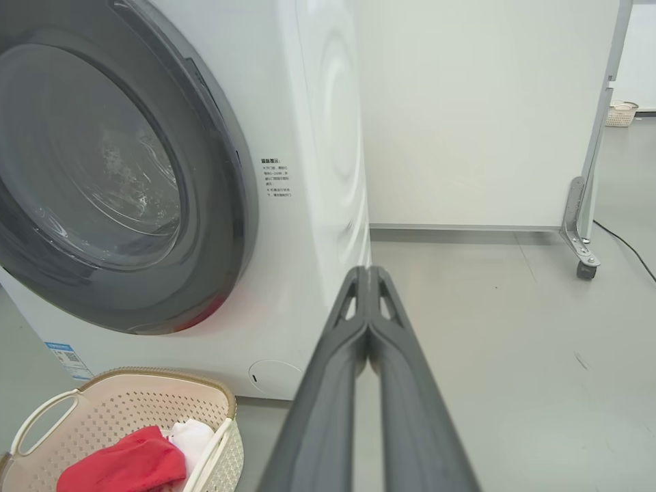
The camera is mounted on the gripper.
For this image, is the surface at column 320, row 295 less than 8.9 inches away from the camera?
No
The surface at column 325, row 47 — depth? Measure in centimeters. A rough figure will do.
46 centimeters
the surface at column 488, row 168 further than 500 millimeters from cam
Yes
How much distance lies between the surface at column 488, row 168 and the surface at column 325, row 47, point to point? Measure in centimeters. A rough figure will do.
60 centimeters
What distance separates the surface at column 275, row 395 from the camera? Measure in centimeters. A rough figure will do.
59 centimeters
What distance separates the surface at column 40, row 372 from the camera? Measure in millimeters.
772 millimeters
